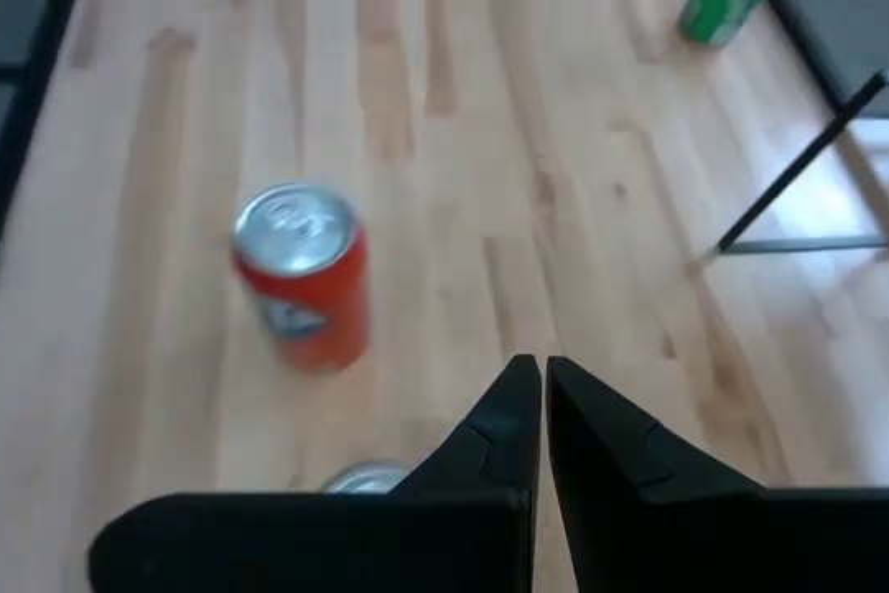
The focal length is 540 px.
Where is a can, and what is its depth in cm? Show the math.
Position in the image: (298, 257)
Edge pixels: (243, 279), (365, 274)
Size in the image = √((365 - 243)² + (279 - 274)²) = 122 px
True size ≈ 5.5 cm
Depth = focal length × true size / size in the image = 540 × 5.5 / 122 = 24.3 cm
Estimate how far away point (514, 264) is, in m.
0.405
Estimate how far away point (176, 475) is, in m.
0.298
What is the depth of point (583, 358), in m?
0.378
